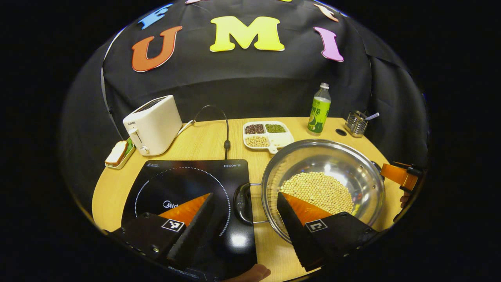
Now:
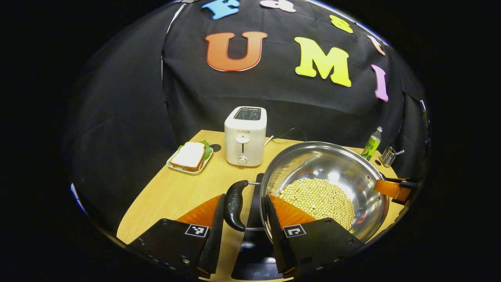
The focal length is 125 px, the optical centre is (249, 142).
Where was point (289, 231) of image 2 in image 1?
on the gripper
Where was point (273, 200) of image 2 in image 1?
on the gripper
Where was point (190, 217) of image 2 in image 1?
on the gripper
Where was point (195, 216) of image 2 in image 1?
on the gripper
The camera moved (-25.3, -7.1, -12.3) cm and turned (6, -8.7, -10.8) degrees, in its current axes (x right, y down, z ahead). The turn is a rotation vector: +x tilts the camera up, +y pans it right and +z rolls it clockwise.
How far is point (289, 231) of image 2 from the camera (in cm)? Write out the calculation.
In image 1: it moves with the camera, so can't triangulate
Depth ≈ 5.6 cm
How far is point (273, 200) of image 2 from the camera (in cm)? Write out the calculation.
In image 1: it moves with the camera, so can't triangulate
Depth ≈ 11.8 cm
